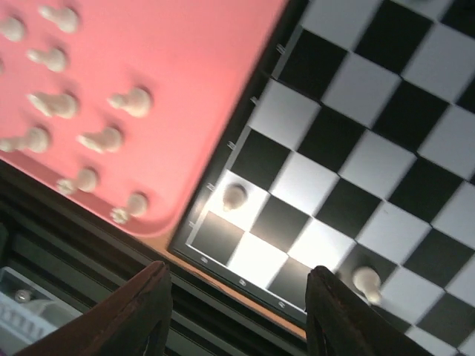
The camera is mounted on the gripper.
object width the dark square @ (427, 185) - 2.8 cm.
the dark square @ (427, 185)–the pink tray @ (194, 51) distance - 16.8 cm.
